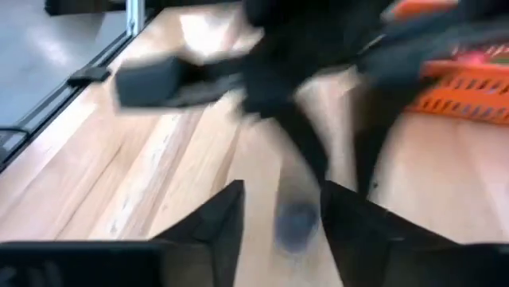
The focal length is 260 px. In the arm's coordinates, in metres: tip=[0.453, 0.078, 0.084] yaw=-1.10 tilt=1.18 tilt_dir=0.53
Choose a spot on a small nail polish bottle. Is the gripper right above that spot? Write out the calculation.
Small nail polish bottle: at (297, 226)
Where the gripper would land: (291, 263)
Offset right in the picture ≈ 0.006 m
Offset up in the picture ≈ 0.025 m
Picture right, in the arm's axes = (cos(yaw), sin(yaw)) = (cos(-1.10), sin(-1.10)) = (0.454, -0.891)
Picture up, in the arm's axes = (-sin(yaw), cos(yaw)) = (0.891, 0.454)
Move = offset right × picture right + offset up × picture up = 0.006 × (0.454, -0.891) + 0.025 × (0.891, 0.454) = (0.025, 0.006) m
New position = tip + move = (0.453, 0.078) + (0.025, 0.006) = (0.478, 0.084) m
Length of the move = √(0.025² + 0.006²) = 0.026 m
Lined up (within 0.02 m)? 0.026 ≥ 0.02, so no
